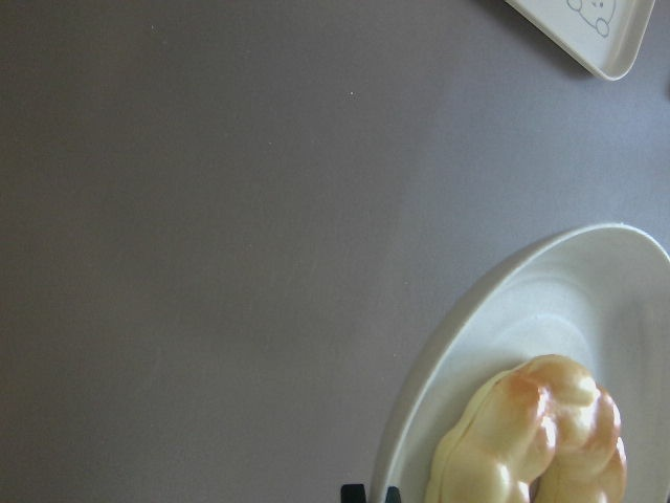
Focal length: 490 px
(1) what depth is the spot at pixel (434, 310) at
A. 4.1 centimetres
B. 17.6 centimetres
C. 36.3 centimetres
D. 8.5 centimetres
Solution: C
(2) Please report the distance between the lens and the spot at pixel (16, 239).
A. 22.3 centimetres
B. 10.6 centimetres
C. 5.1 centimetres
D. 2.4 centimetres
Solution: A
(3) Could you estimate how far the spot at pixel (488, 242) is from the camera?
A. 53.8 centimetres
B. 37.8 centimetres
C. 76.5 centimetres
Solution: B
